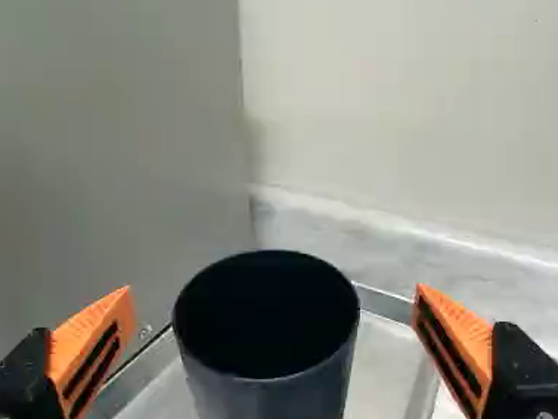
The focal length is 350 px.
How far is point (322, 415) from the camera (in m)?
0.152
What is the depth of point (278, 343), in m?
0.222
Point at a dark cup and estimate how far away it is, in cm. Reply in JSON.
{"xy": [267, 317], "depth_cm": 21.8}
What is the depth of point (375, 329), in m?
0.370
